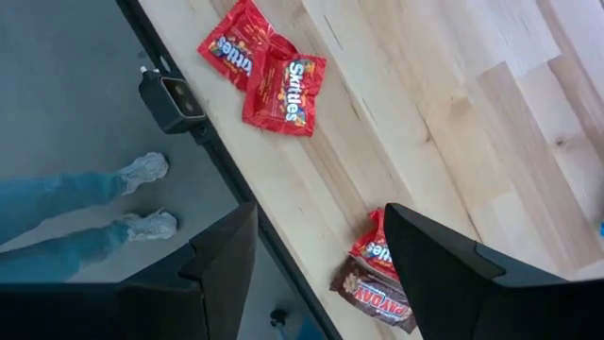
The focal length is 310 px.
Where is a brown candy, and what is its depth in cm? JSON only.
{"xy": [360, 284], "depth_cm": 30.6}
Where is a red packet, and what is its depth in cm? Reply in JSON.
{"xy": [236, 42], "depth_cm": 29.5}
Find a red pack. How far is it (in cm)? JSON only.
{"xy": [288, 72], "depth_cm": 28.7}
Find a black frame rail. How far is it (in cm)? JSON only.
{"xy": [206, 137], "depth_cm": 32.0}
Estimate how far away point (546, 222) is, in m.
0.298
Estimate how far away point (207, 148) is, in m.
0.327
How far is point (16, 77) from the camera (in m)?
1.251
